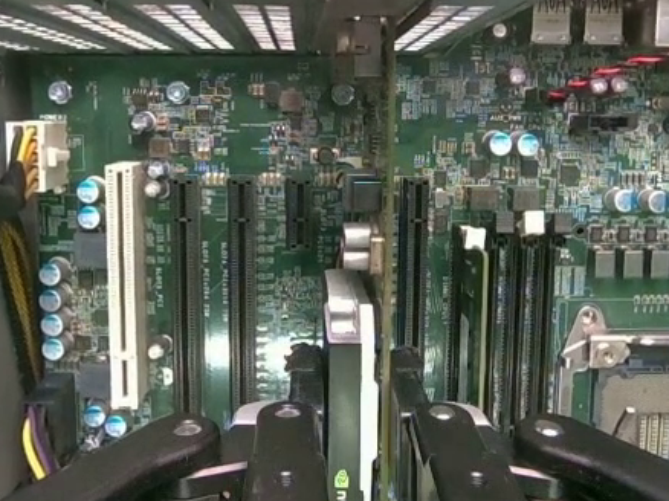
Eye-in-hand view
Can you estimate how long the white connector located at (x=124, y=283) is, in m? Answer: 0.087 metres
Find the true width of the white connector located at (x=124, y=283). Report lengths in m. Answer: 0.013 metres
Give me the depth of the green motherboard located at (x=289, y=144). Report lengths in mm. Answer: 216 millimetres
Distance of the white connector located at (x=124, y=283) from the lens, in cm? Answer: 20.8 centimetres
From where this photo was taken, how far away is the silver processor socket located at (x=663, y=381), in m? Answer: 0.224 metres
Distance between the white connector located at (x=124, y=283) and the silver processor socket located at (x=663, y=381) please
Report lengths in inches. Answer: 7.9 inches
